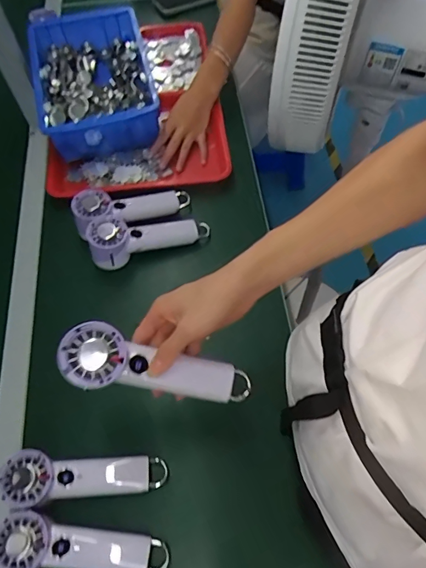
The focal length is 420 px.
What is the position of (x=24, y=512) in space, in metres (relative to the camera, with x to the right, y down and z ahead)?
(-0.216, 0.262, 0.473)

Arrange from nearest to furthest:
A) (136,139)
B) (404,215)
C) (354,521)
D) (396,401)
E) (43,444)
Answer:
1. (396,401)
2. (354,521)
3. (404,215)
4. (43,444)
5. (136,139)

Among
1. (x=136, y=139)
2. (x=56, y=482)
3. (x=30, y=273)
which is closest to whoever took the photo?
(x=56, y=482)

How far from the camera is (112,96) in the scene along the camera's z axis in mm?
819

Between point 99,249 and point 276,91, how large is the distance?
1.117 ft

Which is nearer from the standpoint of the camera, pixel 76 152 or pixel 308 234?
pixel 308 234

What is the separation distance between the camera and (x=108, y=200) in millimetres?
713

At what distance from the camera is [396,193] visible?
1.280 feet

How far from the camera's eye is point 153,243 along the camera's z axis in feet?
2.31

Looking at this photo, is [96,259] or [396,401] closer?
[396,401]

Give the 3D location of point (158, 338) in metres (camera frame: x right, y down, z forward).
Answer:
(-0.059, 0.058, 0.451)

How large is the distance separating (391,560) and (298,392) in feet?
0.52

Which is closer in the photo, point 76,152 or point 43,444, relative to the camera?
point 43,444

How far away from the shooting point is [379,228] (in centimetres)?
40.9

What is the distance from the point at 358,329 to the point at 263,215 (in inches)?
24.78

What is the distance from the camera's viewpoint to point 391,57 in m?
0.58

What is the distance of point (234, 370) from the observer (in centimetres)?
44.6

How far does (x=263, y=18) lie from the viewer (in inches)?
48.27

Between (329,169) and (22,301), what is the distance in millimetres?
1340

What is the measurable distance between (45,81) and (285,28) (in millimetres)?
492

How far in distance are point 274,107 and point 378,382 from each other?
402mm

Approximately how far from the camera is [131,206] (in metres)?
0.73

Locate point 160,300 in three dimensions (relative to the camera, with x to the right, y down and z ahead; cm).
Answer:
(-5.3, 1.7, 43.4)
